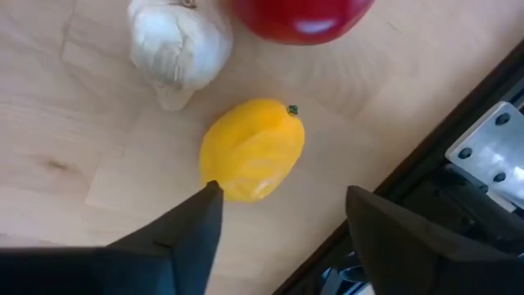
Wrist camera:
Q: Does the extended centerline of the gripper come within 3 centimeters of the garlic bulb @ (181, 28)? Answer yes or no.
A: no
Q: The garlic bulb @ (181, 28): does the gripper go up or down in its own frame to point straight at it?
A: up
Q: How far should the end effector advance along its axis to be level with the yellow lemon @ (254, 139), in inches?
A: 1.2 inches
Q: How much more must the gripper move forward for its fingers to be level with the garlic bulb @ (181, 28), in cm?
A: 1.8 centimeters
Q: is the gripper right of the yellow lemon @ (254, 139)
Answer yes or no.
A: yes
